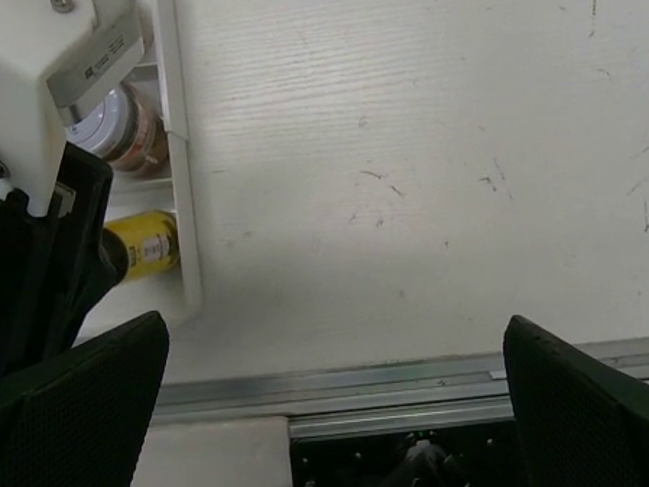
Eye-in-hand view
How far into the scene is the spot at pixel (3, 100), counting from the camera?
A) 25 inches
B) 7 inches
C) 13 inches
B) 7 inches
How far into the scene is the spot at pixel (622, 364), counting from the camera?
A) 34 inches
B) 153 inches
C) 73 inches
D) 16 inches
D) 16 inches
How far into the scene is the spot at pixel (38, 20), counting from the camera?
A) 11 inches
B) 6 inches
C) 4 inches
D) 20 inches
B) 6 inches
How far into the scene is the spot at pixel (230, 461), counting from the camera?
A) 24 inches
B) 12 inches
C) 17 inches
C) 17 inches
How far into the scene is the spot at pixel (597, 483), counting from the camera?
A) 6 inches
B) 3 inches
B) 3 inches
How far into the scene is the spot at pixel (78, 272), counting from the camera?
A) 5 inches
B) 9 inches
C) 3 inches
B) 9 inches
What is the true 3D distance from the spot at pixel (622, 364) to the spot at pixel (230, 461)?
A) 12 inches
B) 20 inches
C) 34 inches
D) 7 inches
A) 12 inches
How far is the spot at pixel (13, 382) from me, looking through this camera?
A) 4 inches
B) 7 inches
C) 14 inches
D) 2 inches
A) 4 inches
